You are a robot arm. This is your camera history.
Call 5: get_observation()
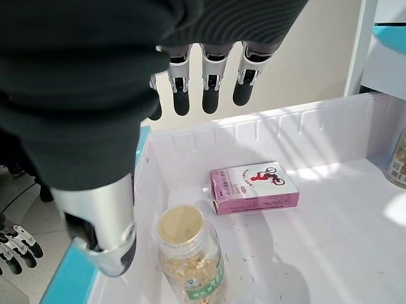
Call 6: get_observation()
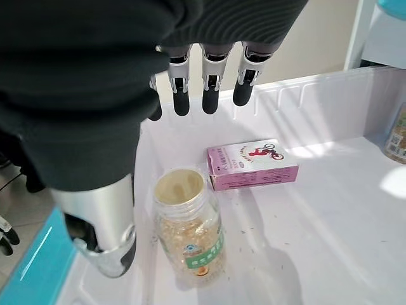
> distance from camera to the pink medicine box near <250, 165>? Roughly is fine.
26 centimetres
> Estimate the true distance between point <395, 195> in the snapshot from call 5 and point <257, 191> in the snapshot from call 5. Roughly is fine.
18 centimetres
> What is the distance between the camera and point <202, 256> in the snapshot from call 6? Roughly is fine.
15 centimetres
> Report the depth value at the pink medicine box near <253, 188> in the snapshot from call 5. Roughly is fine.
27 centimetres
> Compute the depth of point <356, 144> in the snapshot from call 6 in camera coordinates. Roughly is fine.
30 centimetres
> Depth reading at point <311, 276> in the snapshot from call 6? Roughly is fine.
17 centimetres
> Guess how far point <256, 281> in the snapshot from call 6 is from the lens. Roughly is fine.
17 centimetres
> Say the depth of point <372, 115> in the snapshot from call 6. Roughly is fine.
29 centimetres
